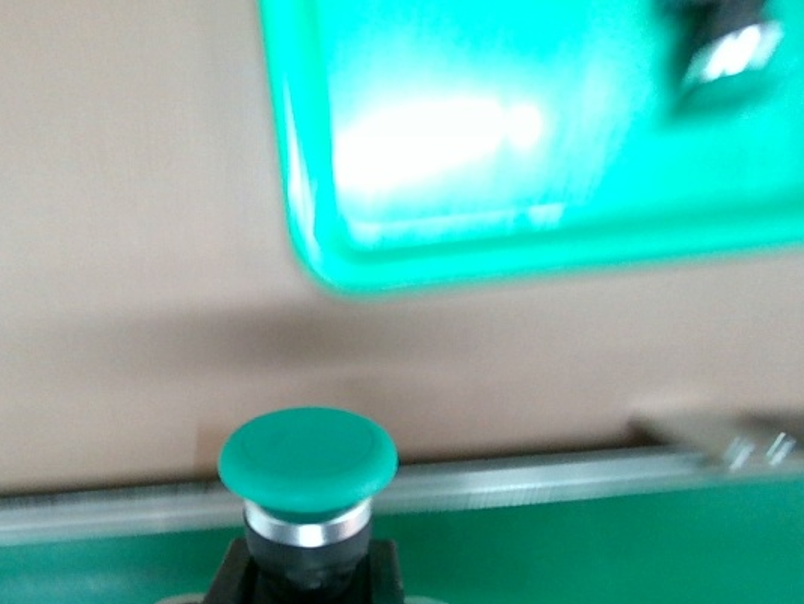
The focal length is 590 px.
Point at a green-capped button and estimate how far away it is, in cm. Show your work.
Position in the image: (306, 460)
Edges: (220, 460), (396, 460)
Span in the image = 396 − 220 = 176 px
True span ≈ 4.0 cm
Depth = focal length × true span / span in the image = 590 × 4.0 / 176 = 13.4 cm
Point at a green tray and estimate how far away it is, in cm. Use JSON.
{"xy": [465, 139], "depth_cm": 24.5}
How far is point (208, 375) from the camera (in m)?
0.267
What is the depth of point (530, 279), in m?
0.256
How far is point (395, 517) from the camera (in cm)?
20.5
